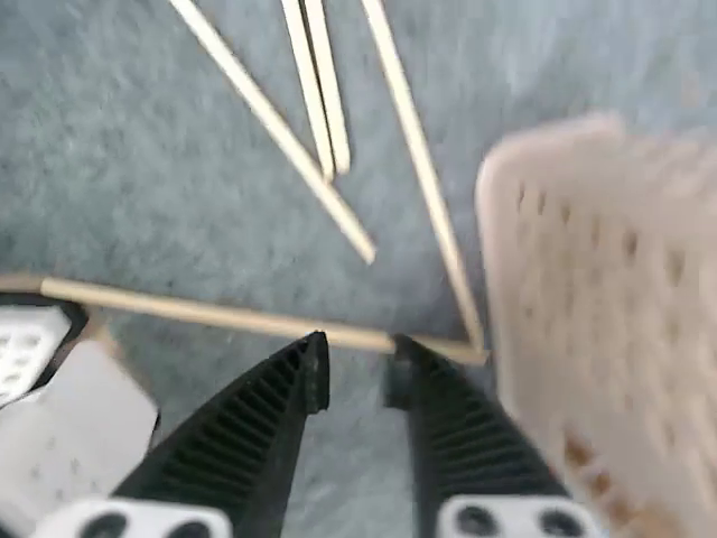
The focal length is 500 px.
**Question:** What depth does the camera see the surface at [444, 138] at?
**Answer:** around 8.2 in

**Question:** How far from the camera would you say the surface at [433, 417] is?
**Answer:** around 4.1 in

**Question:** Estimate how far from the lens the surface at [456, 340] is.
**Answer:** around 9.5 in

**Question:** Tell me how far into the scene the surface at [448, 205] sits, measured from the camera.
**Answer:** around 8.6 in

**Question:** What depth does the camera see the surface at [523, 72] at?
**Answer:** around 8.0 in

